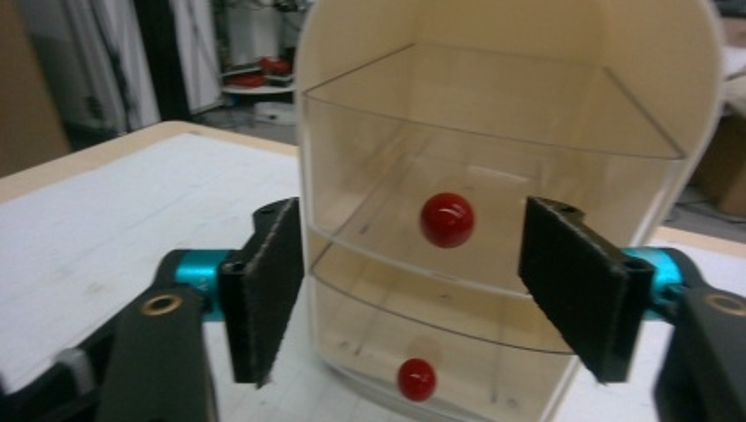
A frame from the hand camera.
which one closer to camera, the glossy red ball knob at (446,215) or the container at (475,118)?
Pretty sure it's the glossy red ball knob.
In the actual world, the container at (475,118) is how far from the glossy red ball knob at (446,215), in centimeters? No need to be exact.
Roughly 17 centimeters in a straight line.
